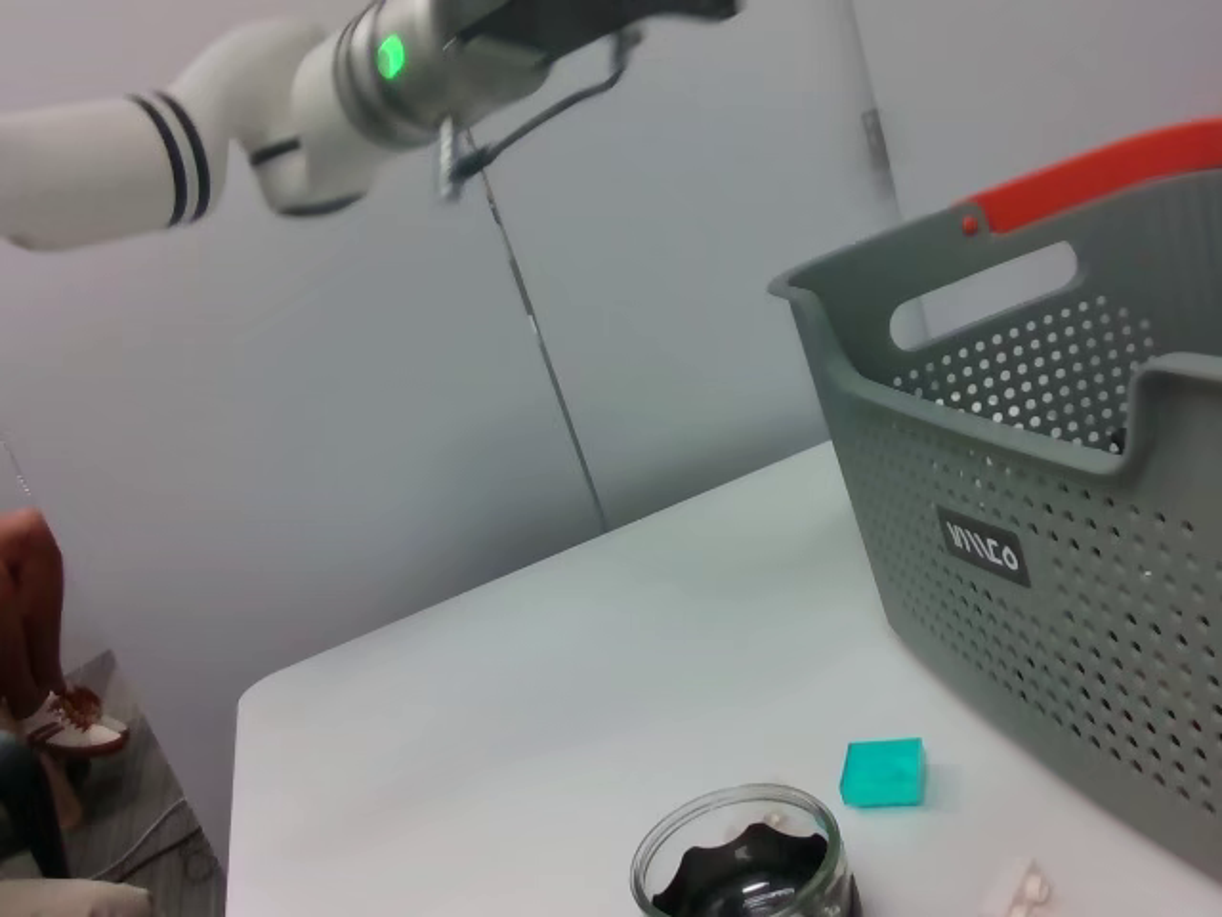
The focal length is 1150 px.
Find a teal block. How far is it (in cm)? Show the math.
Position in the image: (884, 772)
Endpoints: (842, 775), (925, 771)
Size in pixels = √((925 − 842)² + (775 − 771)²) = 83 px
Real size ≈ 3.6 cm
Distance from the camera = focal length × real size / size in pixels = 1150 × 3.6 / 83 = 49.9 cm
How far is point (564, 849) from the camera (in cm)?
54.0
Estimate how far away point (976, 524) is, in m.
0.45
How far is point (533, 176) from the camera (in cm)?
88.2
